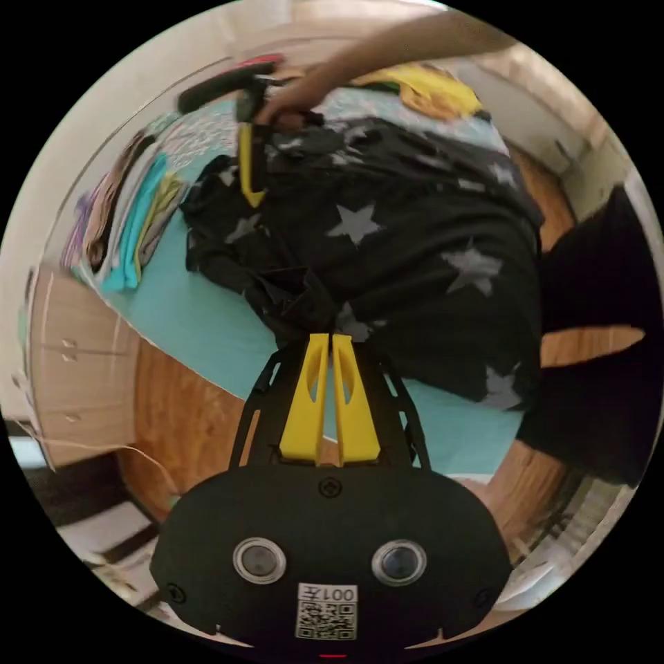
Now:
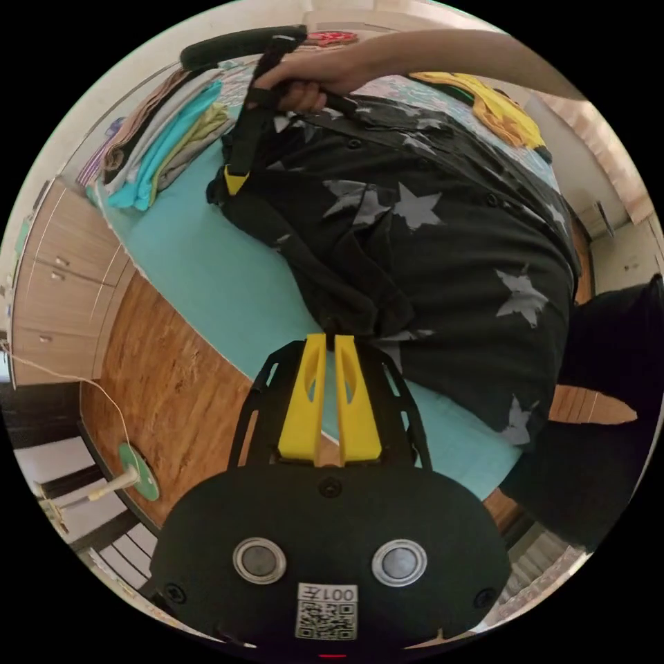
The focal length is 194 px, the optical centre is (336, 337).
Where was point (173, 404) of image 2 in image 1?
[207, 448]
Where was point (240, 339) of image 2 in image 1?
[244, 375]
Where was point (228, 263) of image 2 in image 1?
[220, 318]
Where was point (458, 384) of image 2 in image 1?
[428, 365]
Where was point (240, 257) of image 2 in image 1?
[227, 310]
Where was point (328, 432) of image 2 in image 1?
[330, 432]
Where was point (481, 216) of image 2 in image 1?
[417, 206]
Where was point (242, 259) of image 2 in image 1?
[229, 312]
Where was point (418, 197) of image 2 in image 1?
[355, 212]
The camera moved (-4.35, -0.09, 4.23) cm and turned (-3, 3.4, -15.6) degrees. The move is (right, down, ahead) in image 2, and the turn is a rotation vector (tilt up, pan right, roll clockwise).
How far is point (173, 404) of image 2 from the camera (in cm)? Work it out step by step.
Match in image 1: (207, 448)
Lens distortion: too large to triangulate
Estimated depth ≈ 76.6 cm
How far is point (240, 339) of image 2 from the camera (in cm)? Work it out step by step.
Match in image 1: (244, 375)
Lens distortion: too large to triangulate
Estimated depth ≈ 19.9 cm
